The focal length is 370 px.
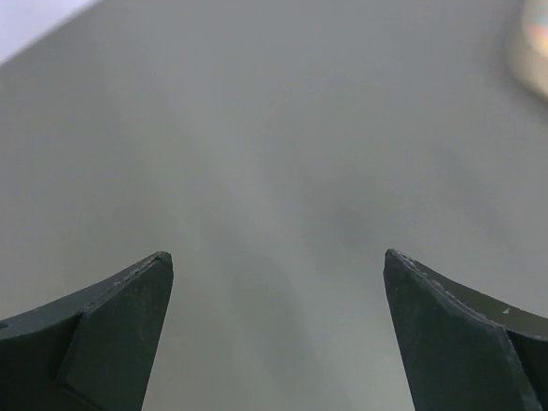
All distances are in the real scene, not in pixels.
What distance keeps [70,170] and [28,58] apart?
6.35 inches

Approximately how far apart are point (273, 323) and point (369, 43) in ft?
0.826

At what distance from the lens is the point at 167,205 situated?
0.328 meters

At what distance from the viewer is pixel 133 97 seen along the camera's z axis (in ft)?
1.200

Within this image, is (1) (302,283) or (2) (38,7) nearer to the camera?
(1) (302,283)

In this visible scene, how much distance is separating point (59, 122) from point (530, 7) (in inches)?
17.60

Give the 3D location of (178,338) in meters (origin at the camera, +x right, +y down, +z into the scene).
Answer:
(-0.078, 0.109, 0.296)

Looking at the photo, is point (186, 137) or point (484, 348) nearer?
point (484, 348)

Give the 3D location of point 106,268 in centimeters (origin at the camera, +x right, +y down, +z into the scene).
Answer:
(-15.1, 5.7, 32.6)

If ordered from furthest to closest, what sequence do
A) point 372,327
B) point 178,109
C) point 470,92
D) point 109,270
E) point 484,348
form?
point 178,109, point 109,270, point 470,92, point 372,327, point 484,348

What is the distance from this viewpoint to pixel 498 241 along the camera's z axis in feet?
0.852

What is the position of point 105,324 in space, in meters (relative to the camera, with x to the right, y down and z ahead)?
(-0.043, 0.031, 0.093)

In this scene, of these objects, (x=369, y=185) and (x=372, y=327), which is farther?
(x=369, y=185)

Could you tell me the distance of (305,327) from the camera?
276mm

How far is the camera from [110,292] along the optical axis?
3.88 inches

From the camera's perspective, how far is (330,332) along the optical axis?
0.890 ft

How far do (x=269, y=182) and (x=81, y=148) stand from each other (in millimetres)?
201

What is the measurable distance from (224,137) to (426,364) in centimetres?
26.6

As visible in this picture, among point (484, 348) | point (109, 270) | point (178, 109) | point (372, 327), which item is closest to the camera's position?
point (484, 348)

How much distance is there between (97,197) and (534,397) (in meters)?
0.359

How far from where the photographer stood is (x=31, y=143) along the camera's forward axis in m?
0.382

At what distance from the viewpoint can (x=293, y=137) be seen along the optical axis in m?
0.316

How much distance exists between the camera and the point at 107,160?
35.5 centimetres
